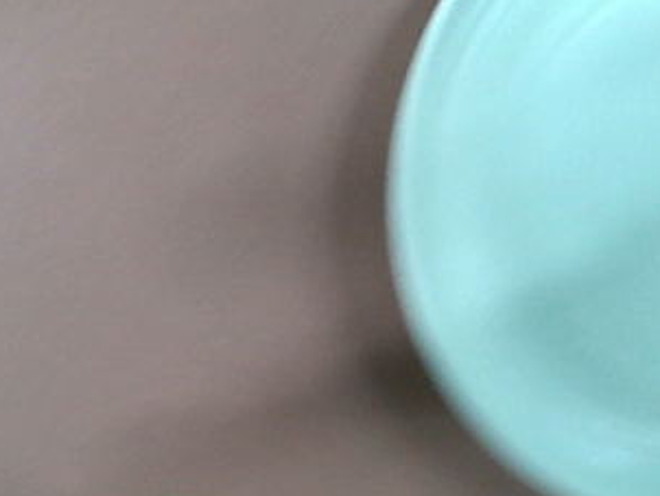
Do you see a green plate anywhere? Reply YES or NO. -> YES
